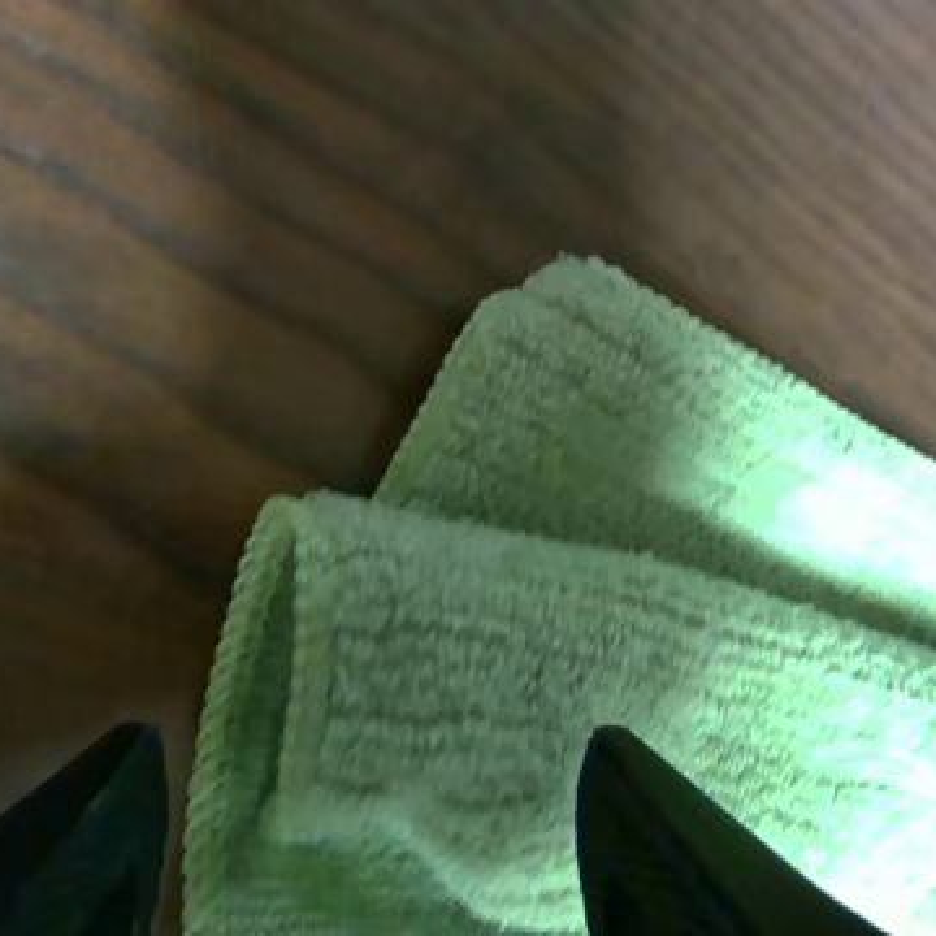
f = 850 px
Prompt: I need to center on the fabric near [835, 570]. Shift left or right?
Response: right

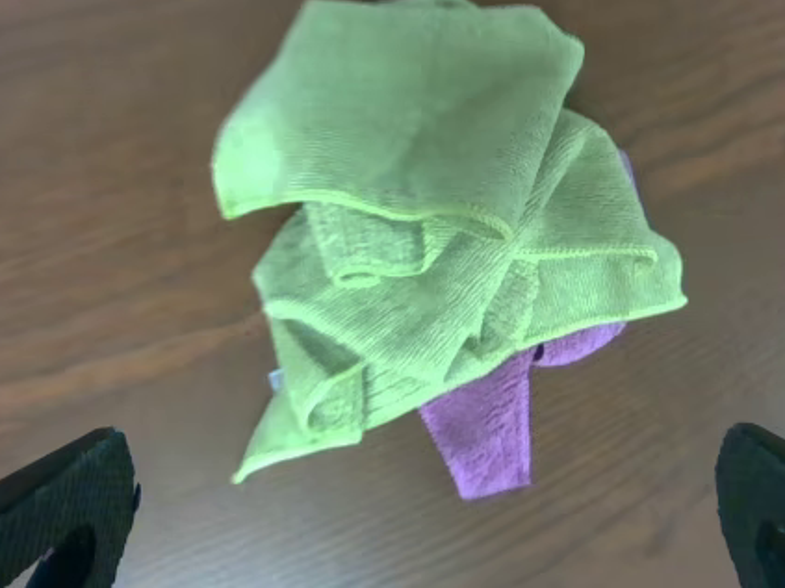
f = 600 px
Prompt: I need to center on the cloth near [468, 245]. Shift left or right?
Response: right

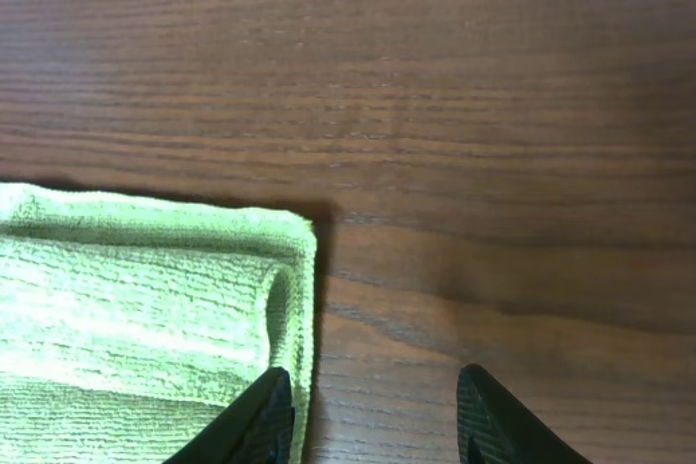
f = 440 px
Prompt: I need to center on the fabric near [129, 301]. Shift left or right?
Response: left

